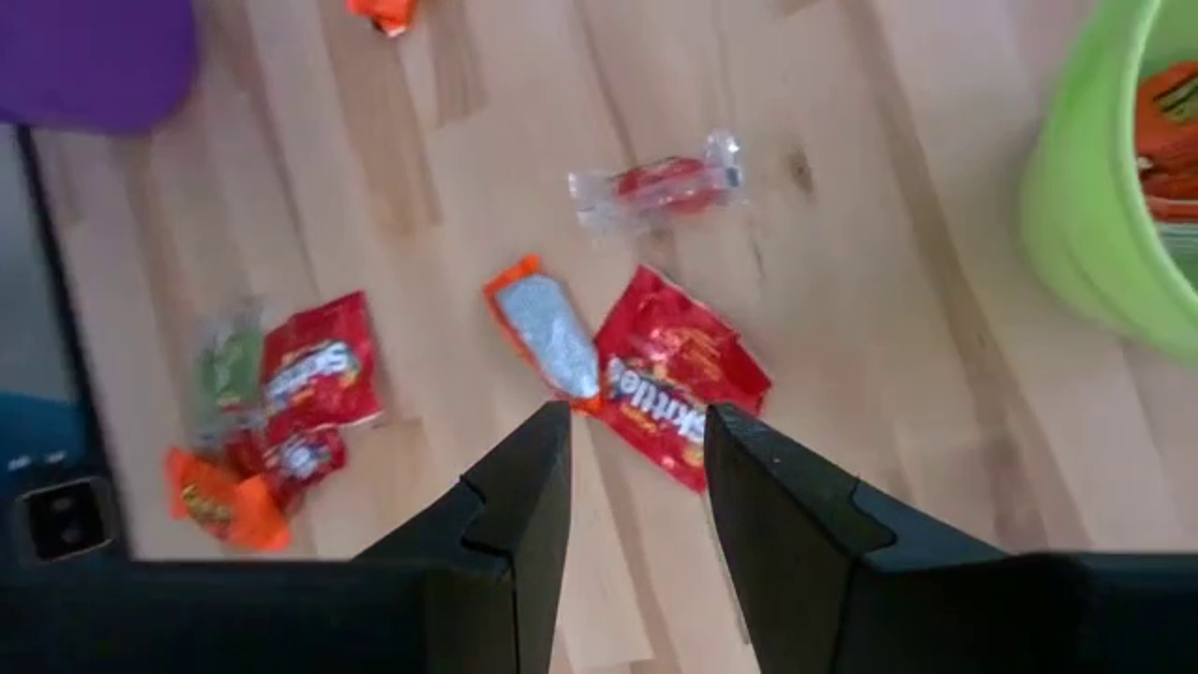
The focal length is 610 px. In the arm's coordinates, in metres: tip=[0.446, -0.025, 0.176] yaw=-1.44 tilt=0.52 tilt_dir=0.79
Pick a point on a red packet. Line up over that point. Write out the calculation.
Red packet: pixel (663, 371)
Where the gripper would land: (748, 390)
Gap right in the picture: about -0.037 m
Gap up in the picture: about 0.009 m
Picture right, in the arm's axes = (cos(yaw), sin(yaw)) = (cos(-1.44), sin(-1.44)) = (0.130, -0.991)
Picture up, in the arm's axes = (-sin(yaw), cos(yaw)) = (0.991, 0.130)
Move = gap right * picture right + gap up * picture up = -0.037 * (0.130, -0.991) + 0.009 * (0.991, 0.130) = (0.004, 0.038) m
Goal = tip + move = (0.446, -0.025) + (0.004, 0.038) = (0.450, 0.013) m
Distance to move = sqrt(0.004^2 + 0.038^2) = 0.038 m
Already lined up (within 0.02 m)? 0.038 >= 0.02, so no
